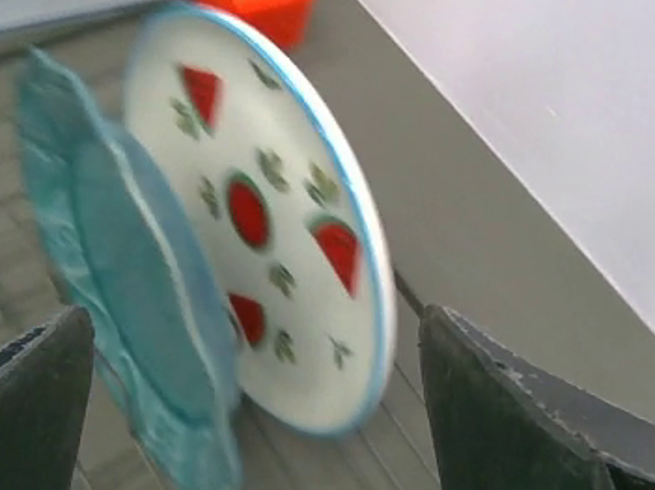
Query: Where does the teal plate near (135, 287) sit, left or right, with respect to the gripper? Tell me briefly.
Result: The teal plate is positioned to the gripper's left.
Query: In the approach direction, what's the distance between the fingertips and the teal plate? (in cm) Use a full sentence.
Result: In the gripper's forward direction, the gap from the tips to the teal plate measures 10.8cm.
